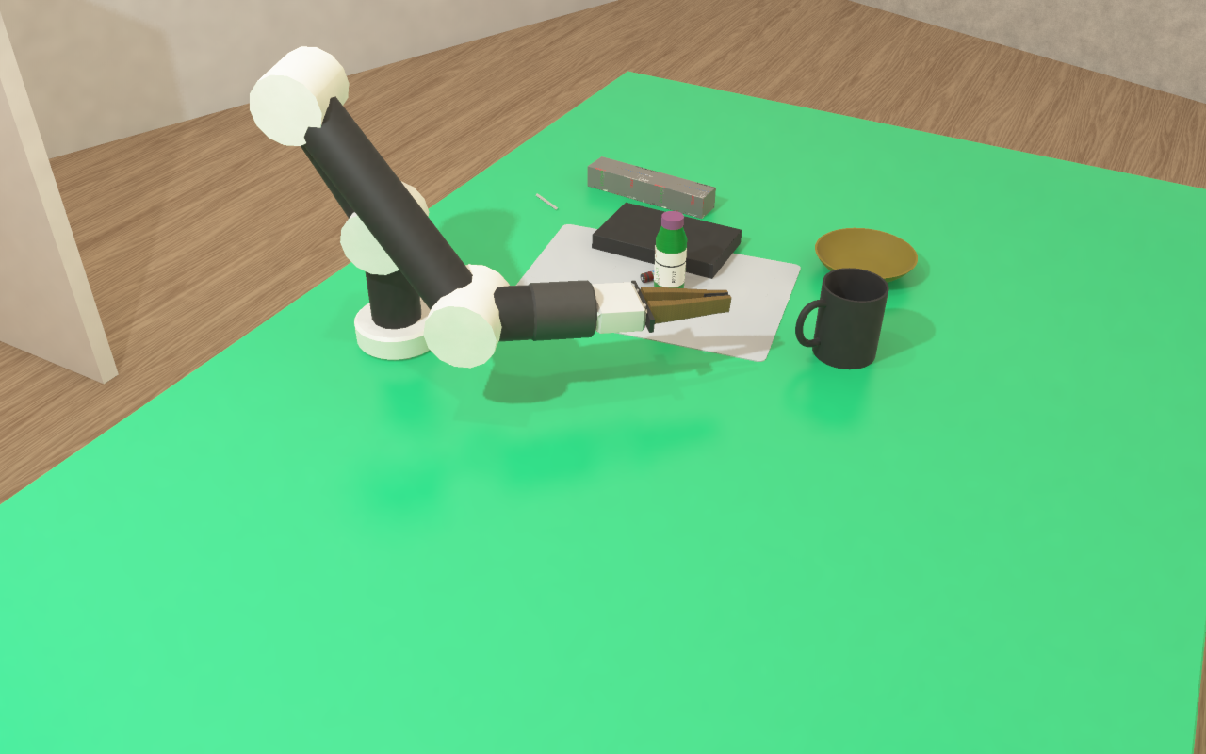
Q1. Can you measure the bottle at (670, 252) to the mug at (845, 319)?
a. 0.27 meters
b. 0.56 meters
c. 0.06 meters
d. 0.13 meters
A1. a

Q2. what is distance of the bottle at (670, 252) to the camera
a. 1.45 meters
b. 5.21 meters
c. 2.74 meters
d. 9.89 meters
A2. a

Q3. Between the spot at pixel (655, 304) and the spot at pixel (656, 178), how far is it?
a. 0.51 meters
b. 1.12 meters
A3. a

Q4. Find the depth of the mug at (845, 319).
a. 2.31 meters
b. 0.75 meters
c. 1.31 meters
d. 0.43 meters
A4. c

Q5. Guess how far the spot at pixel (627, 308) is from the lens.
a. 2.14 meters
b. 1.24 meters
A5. b

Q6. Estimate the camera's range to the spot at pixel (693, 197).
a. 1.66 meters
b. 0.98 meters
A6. a

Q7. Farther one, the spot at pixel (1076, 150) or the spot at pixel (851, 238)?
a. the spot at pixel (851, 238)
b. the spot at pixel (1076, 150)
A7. b

